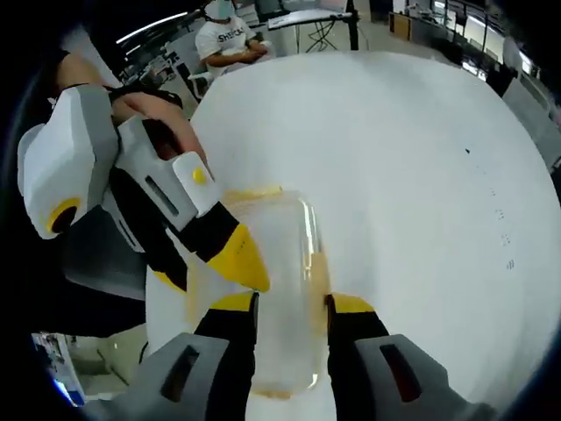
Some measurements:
Between the container at <285, 289> and the spot at <366, 92>, the one that comes first in depth is the container at <285, 289>.
The camera sees the bench at <421, 175> at a depth of 8.1 inches.
In terms of distance to the camera, between the yellow latch at <254, 191> and the spot at <222, 143> the larger belongs to the spot at <222, 143>.
The direct distance between the container at <285, 289> and the yellow latch at <254, 191> works out to 5.3 inches.
From where the picture was taken, the spot at <292, 230> is about 8.6 inches away.
Along the camera's viewing axis, the spot at <290, 155> is 10.4 inches out.
Between the spot at <296, 83> and the spot at <187, 149>, the greater distance from the camera belongs to the spot at <296, 83>.
The spot at <253, 275> appears at a camera distance of 4.5 inches.
